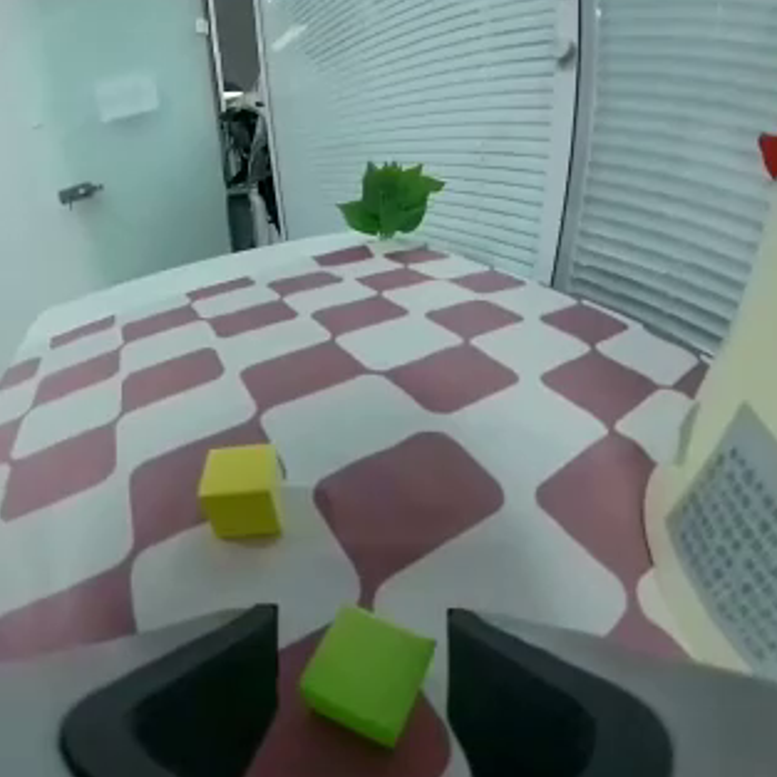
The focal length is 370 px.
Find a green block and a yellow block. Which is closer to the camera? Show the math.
Green block: at (368, 671), depth ≈ 9.7 cm
Yellow block: at (244, 487), depth ≈ 15.2 cm
Compare the depths: 9.7 < 15.2
Closer to the camera: green block
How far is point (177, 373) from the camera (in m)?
0.291
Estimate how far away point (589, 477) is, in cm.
18.3
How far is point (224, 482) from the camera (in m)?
0.154
